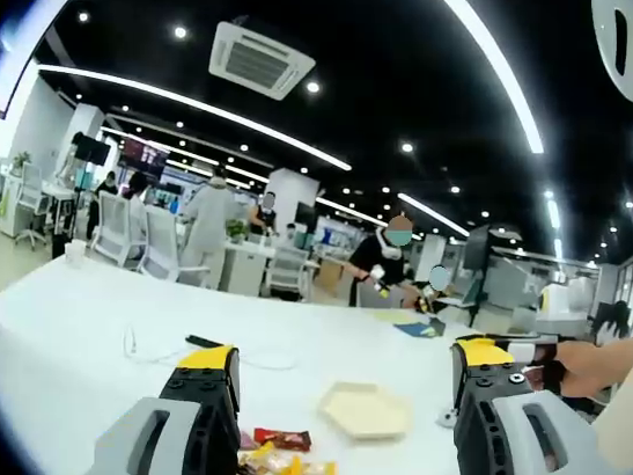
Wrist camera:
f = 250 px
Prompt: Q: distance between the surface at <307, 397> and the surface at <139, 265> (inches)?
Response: 71.0 inches.

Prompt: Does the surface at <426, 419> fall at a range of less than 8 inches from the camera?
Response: No.

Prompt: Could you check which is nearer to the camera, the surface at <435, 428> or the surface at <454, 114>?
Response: The surface at <435, 428>.

